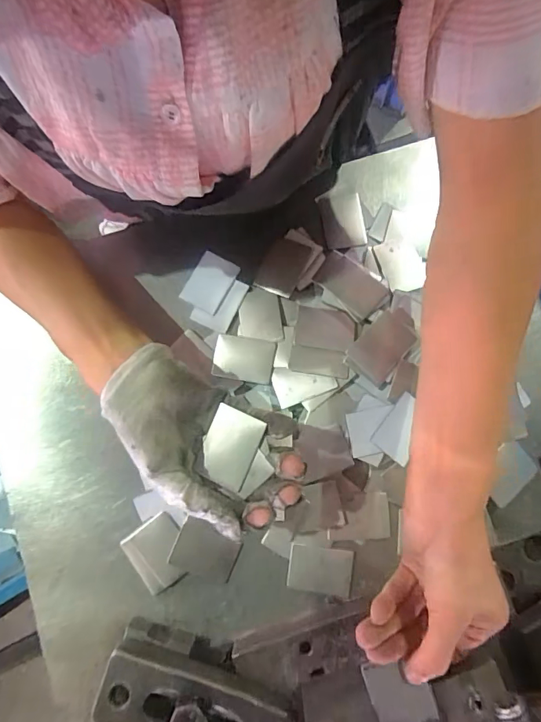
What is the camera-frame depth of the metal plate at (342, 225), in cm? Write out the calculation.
Opposite edges: (337, 193), (348, 249)
True size parallel to the image plane ~ 5.0 cm
Size in pixels = sqrt((348 - 337)**2 + (249 - 193)**2) = 57 px
Focal length ~ 450 px
Depth = focal length * true size / size in pixels = 450 * 5.0 / 57 = 39.5 cm
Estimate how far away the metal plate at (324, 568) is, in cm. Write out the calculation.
Opposite edges: (287, 567), (352, 575)
True size parallel to the image plane ~ 5.0 cm
Size in pixels = sqrt((352 - 287)**2 + (575 - 567)**2) = 65 px
Depth = focal length * true size / size in pixels = 450 * 5.0 / 65 = 34.6 cm
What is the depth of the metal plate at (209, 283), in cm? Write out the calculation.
Opposite edges: (223, 258), (195, 308)
True size parallel to the image plane ~ 4.8 cm
Size in pixels = sqrt((223 - 195)**2 + (308 - 258)**2) = 57 px
Depth = focal length * true size / size in pixels = 450 * 4.8 / 57 = 37.9 cm
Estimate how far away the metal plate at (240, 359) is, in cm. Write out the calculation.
Opposite edges: (213, 353), (273, 365)
True size parallel to the image plane ~ 4.9 cm
Size in pixels = sqrt((273 - 213)**2 + (365 - 353)**2) = 61 px
Depth = focal length * true size / size in pixels = 450 * 4.9 / 61 = 36.1 cm
